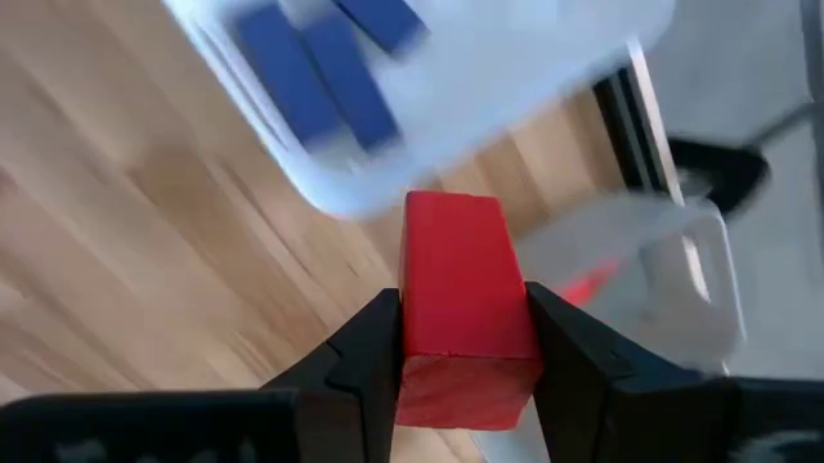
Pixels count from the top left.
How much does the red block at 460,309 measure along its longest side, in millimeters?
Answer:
61 mm
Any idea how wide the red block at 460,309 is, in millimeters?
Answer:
27 mm
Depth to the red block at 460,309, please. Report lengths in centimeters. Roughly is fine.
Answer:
9 cm
